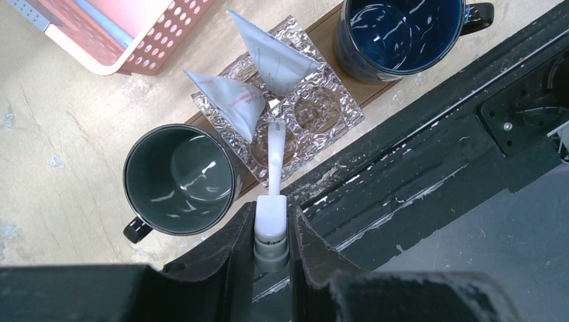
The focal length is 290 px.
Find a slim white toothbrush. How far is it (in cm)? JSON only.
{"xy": [275, 150], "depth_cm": 16.0}
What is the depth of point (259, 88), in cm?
22.6
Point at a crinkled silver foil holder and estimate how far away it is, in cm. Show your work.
Location: (319, 111)
Opposite edges: (228, 145), (329, 65)
Apparent span = sqrt((329 - 228)^2 + (145 - 65)^2) = 129 px
Actual span ≈ 10.0 cm
Distance = focal length * actual span / apparent span = 290 * 10.0 / 129 = 22.5 cm
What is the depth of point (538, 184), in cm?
33.7
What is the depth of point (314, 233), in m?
0.103
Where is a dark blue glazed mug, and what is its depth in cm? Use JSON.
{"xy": [401, 33], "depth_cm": 28.7}
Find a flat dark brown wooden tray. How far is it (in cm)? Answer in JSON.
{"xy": [374, 89], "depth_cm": 30.6}
